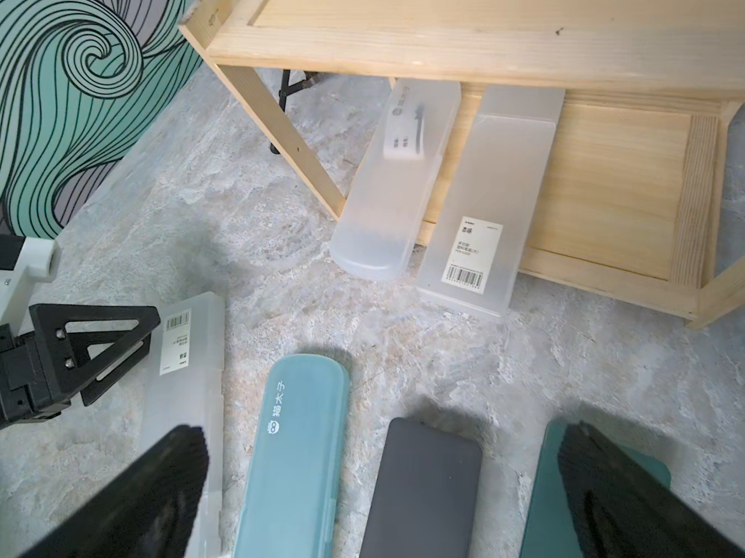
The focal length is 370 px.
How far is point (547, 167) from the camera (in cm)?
30.0
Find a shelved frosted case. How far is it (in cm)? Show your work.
Location: (467, 272)
Edge pixels: (451, 183), (535, 207)
Apparent size = sqrt((535 - 451)^2 + (207 - 183)^2) = 87 px
True size ≈ 6.6 cm
Depth = focal length * true size / apparent size = 370 * 6.6 / 87 = 28.1 cm
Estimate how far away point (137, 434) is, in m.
0.362
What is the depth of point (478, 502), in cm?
25.9
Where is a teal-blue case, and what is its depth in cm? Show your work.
Location: (295, 470)
Edge pixels: (252, 459), (340, 468)
Apparent size = sqrt((340 - 252)^2 + (468 - 459)^2) = 88 px
True size ≈ 7.3 cm
Depth = focal length * true size / apparent size = 370 * 7.3 / 88 = 30.7 cm
